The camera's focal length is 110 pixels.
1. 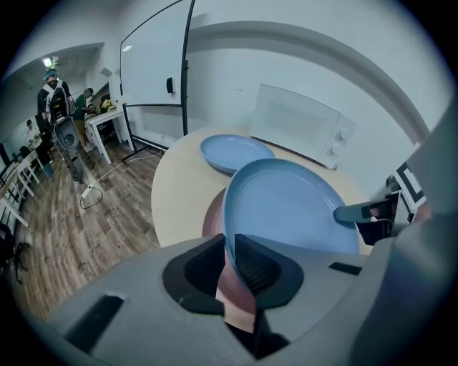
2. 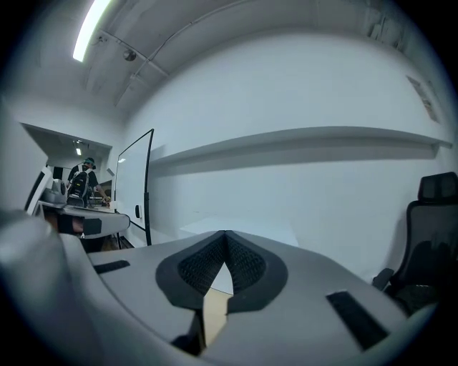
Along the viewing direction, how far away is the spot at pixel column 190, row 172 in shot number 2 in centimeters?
95.7
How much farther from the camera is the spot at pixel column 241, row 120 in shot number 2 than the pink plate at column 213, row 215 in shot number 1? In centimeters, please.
44.0
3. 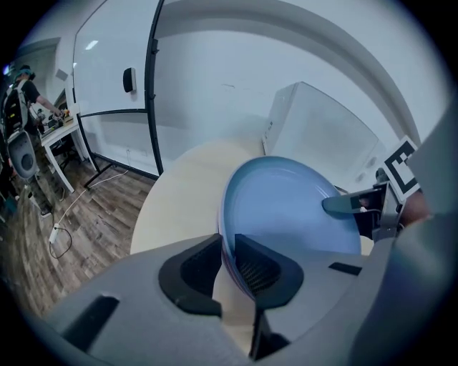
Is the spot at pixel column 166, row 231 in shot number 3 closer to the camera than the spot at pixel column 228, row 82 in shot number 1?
Yes.
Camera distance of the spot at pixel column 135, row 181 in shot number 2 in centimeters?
86.8
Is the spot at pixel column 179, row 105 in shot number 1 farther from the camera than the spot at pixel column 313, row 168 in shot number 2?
Yes.
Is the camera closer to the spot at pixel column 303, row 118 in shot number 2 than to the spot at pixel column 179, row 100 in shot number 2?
Yes.
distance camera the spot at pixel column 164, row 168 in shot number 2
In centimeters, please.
114.0
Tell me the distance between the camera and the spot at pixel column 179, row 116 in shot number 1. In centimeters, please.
106.2
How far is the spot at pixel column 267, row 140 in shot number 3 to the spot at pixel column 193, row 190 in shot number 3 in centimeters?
33.1
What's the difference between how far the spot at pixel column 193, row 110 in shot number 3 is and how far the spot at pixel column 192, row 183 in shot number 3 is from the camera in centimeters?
39.8
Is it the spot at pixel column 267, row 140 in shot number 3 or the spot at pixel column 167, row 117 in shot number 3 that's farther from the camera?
spot at pixel column 167, row 117 in shot number 3
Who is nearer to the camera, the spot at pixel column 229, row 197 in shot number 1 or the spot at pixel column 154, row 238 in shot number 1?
spot at pixel column 229, row 197 in shot number 1
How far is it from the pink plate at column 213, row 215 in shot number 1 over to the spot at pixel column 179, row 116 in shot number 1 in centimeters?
131.4
